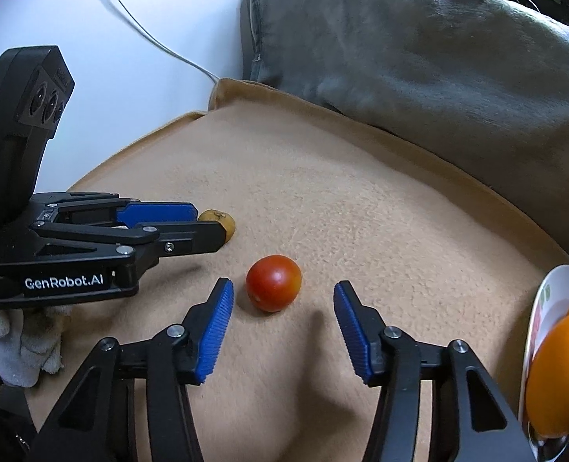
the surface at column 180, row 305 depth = 142 millimetres.
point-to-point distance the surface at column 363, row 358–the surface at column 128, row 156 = 335 millimetres.
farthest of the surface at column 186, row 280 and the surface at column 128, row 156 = The surface at column 128, row 156.
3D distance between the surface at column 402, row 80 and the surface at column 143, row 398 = 298 millimetres.
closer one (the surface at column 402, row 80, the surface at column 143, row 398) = The surface at column 143, row 398.
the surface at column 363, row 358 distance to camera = 69 millimetres.
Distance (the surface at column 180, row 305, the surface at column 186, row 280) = 19 millimetres.
